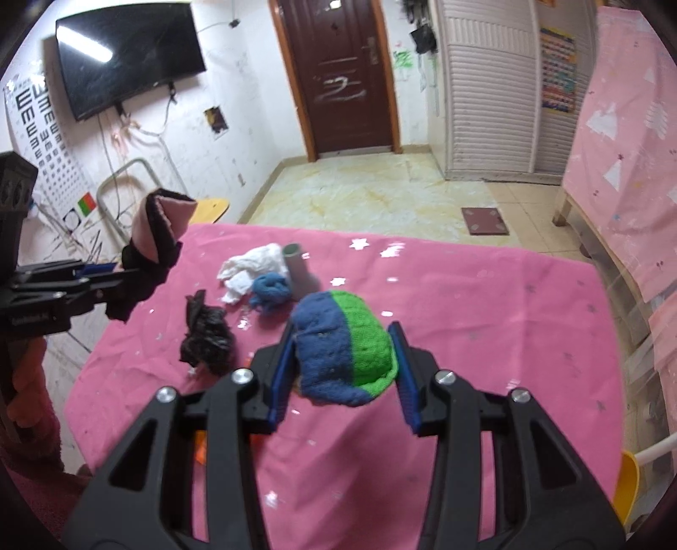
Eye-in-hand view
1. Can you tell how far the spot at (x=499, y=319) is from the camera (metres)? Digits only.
0.184
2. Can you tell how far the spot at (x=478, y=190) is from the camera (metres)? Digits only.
1.612
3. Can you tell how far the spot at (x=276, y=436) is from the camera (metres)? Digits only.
0.151
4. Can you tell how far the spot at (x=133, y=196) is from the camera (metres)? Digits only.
0.819
